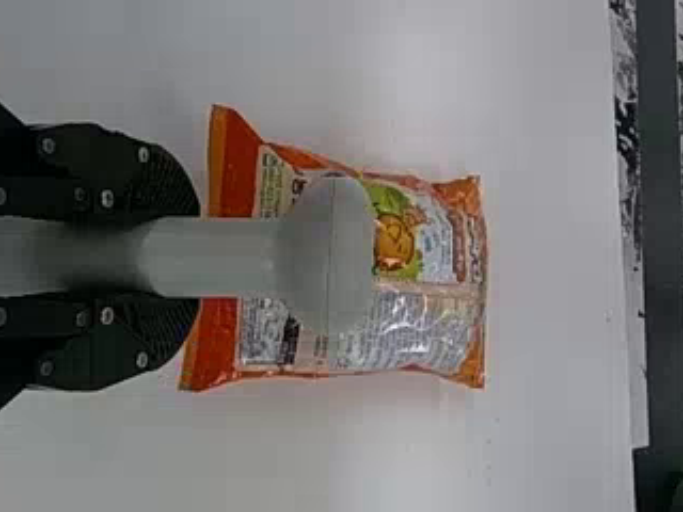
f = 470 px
Q1. Under 57 centimetres from the camera, the spot at (278,417)?
A1. Yes

Q2. Has the spot at (662,489) got more than 100 centimetres of space between it and the camera?
A2. Yes

Q3. From the camera's point of view, is the spot at (173,152) more than 20 centimetres away?
A3. Yes

Q4. What's the spatial distance between the spot at (94,451) and the spot at (210,188) (cm)? Roughly is fine. Write numbers in words.
A4. Sixteen centimetres

Q5. i need the depth for the spot at (150,400)
Report lengths in cm. Roughly is fine. Write numbers in words.
A5. Twenty-eight centimetres

Q6. Could you check which is nearer to the camera, the spot at (671,99) or the spot at (210,188)?
A6. The spot at (210,188)

